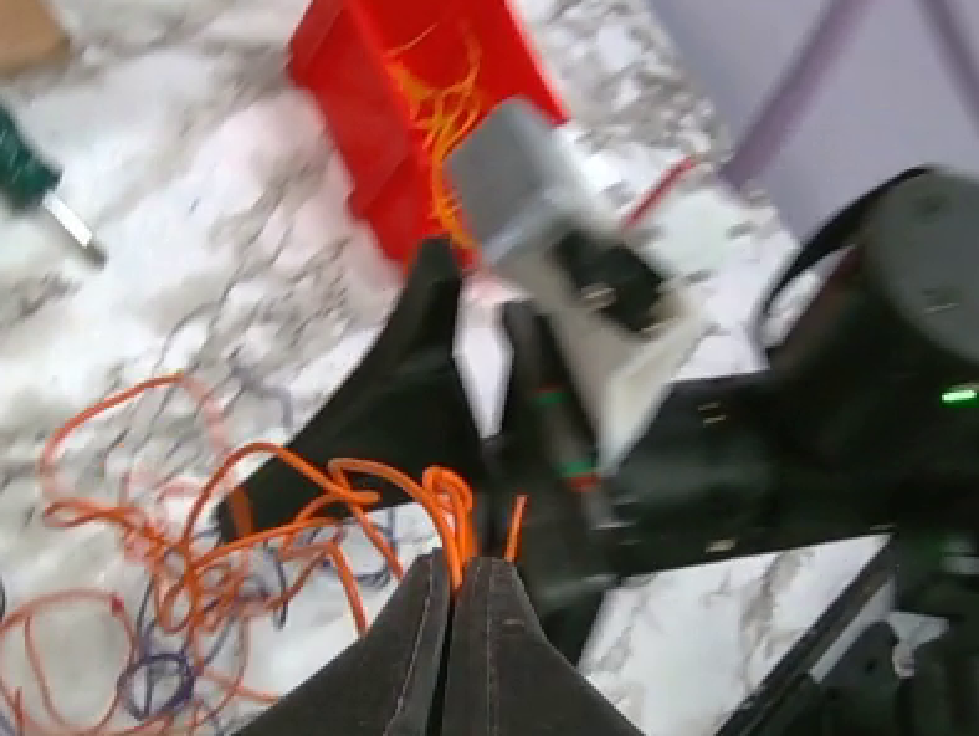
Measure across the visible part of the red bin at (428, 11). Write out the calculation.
Real size ~ 13.0 cm
Edges: (326, 118), (520, 23)
Apparent size = sqrt((520 - 326)**2 + (118 - 23)**2) = 216 px
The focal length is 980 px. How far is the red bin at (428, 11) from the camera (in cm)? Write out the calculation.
Depth = focal length * real size / apparent size = 980 * 13.0 / 216 = 59.0 cm
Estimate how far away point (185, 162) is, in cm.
50.8
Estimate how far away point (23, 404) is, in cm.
42.1
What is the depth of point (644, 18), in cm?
79.8
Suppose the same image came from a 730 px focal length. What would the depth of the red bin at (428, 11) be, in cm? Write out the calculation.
Depth = focal length * real size / apparent size = 730 * 13.0 / 216 = 43.9 cm
